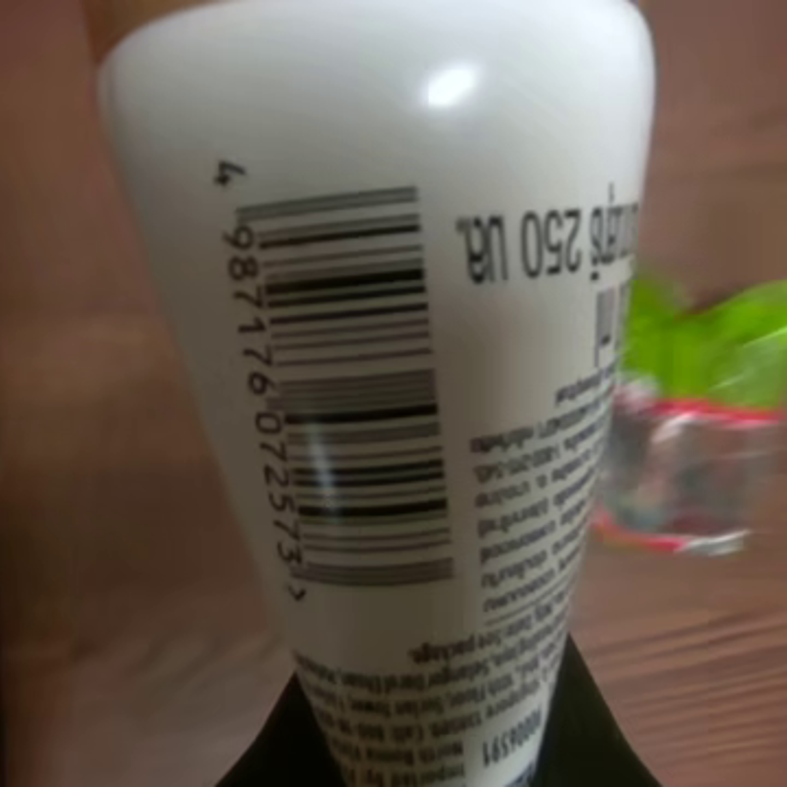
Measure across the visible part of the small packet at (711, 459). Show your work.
True size ≈ 13.2 cm
Edge pixels: (696, 552), (739, 295)
Apparent size = sqrt((739 - 696)^2 + (552 - 295)^2) = 261 px
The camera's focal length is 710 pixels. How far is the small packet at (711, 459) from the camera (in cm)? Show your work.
Distance from the camera = focal length * true size / apparent size = 710 * 13.2 / 261 = 35.9 cm
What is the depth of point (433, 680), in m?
0.062
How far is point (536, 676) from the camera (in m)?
0.067
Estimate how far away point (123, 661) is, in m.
0.365
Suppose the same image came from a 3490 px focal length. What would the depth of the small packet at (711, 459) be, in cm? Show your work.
Distance from the camera = focal length * true size / apparent size = 3490 * 13.2 / 261 = 176.5 cm
